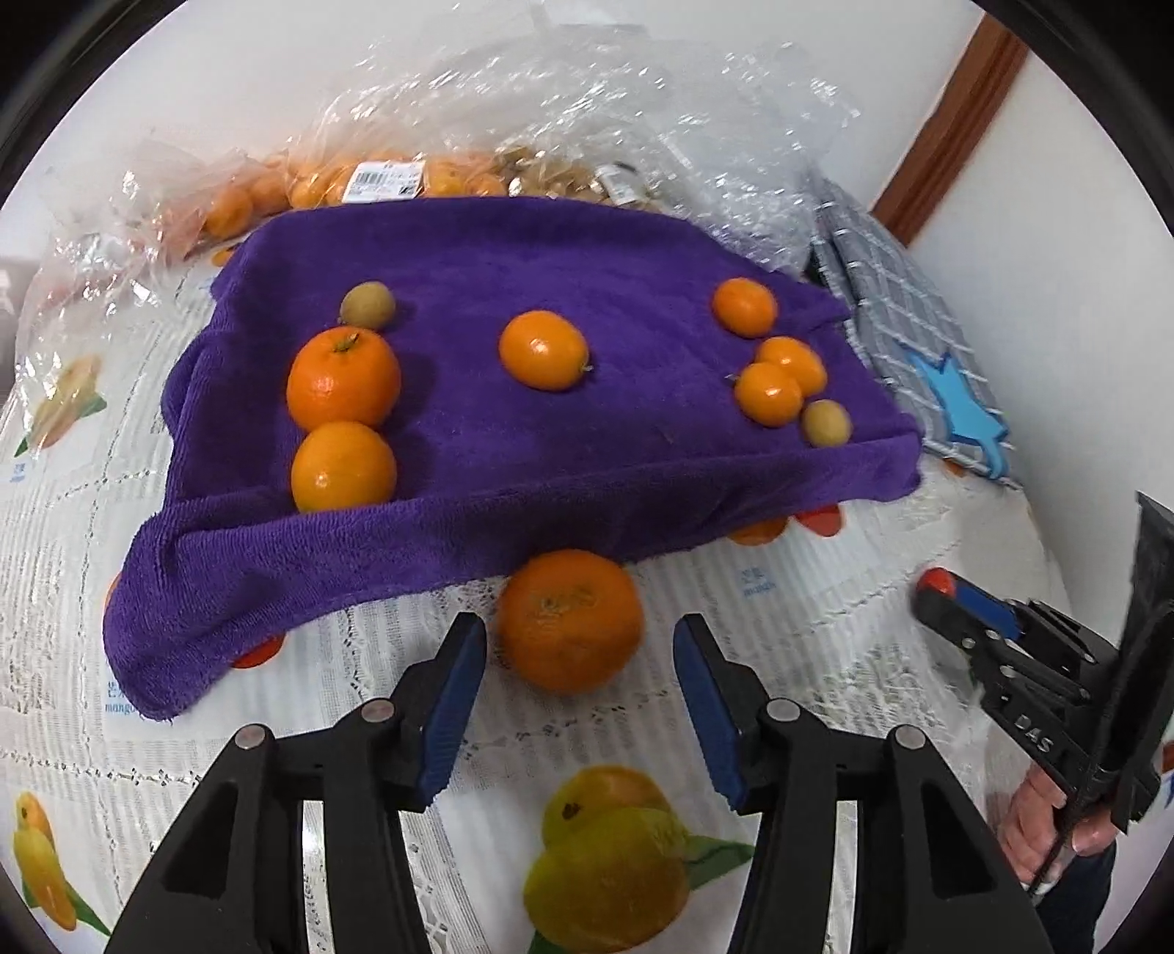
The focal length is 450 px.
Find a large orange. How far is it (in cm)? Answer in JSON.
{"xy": [571, 621], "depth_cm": 11.2}
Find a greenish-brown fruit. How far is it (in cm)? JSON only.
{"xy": [367, 304], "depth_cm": 16.6}
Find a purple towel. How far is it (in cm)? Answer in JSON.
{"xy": [514, 470], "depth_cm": 16.1}
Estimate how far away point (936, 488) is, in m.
0.240
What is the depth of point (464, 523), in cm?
11.5
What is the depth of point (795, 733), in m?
0.067
